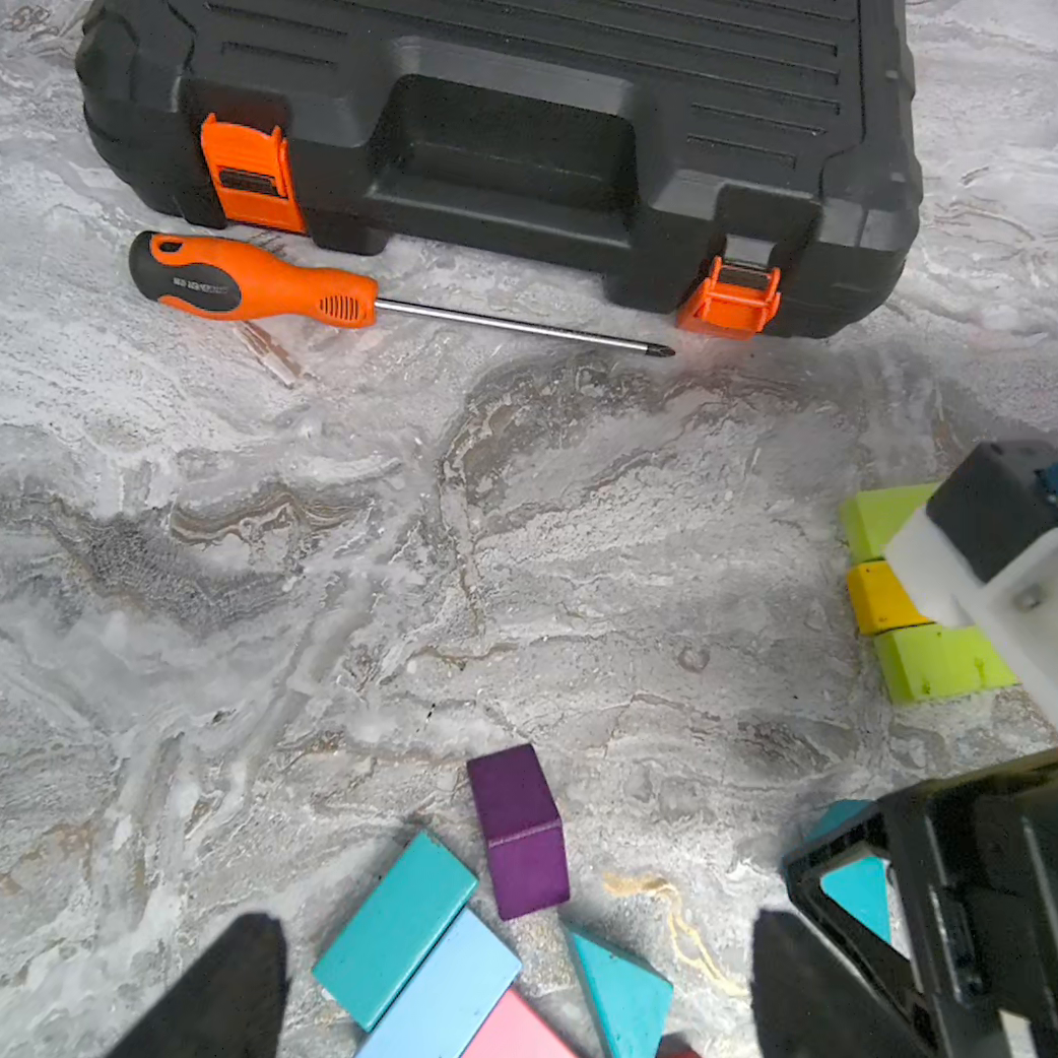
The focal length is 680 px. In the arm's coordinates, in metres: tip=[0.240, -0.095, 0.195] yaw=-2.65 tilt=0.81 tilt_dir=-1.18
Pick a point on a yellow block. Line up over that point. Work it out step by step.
Yellow block: pixel (884, 611)
Where the gripper would land: (471, 870)
Gap right in the image ≈ 0.181 m
Gap up in the image ≈ 0.099 m
Image right, in the arm's axes = (cos(yaw), sin(yaw)) = (cos(-2.65), sin(-2.65)) = (-0.882, -0.472)
Image up, in the arm's axes = (-sin(yaw), cos(yaw)) = (0.472, -0.882)
Move = gap right × image right + gap up × image up = 0.181 × (-0.882, -0.472) + 0.099 × (0.472, -0.882) = (-0.113, -0.173) m
Goal = tip + move = (0.240, -0.095) + (-0.113, -0.173) = (0.127, -0.268) m
Distance to move = √((-0.113)² + (-0.173)²) = 0.207 m
Lined up before moving (within 0.02 m)? 0.207 ≥ 0.02, so no
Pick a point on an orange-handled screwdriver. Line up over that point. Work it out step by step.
Orange-handled screwdriver: pixel (214, 277)
Where the gripper would land: (471, 870)
Gap right in the image ≈ -0.122 m
Gap up in the image ≈ 0.234 m
Image right, in the arm's axes = (cos(yaw), sin(yaw)) = (cos(-2.65), sin(-2.65)) = (-0.882, -0.472)
Image up, in the arm's axes = (-sin(yaw), cos(yaw)) = (0.472, -0.882)
Move = gap right × image right + gap up × image up = -0.122 × (-0.882, -0.472) + 0.234 × (0.472, -0.882) = (0.218, -0.149) m
Goal = tip + move = (0.240, -0.095) + (0.218, -0.149) = (0.458, -0.244) m
Distance to move = √(0.218² + (-0.149)²) = 0.264 m
Lined up before moving (within 0.02 m)? 0.264 ≥ 0.02, so no
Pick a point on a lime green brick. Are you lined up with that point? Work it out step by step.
Lime green brick: pixel (938, 662)
Where the gripper would land: (471, 870)
Gap right in the image ≈ 0.203 m
Gap up in the image ≈ 0.078 m
Image right, in the arm's axes = (cos(yaw), sin(yaw)) = (cos(-2.65), sin(-2.65)) = (-0.882, -0.472)
Image up, in the arm's axes = (-sin(yaw), cos(yaw)) = (0.472, -0.882)
Move = gap right × image right + gap up × image up = 0.203 × (-0.882, -0.472) + 0.078 × (0.472, -0.882) = (-0.142, -0.165) m
Goal = tip + move = (0.240, -0.095) + (-0.142, -0.165) = (0.098, -0.260) m
Distance to move = √((-0.142)² + (-0.165)²) = 0.218 m
Lined up (within 0.02 m)? 0.218 ≥ 0.02, so no
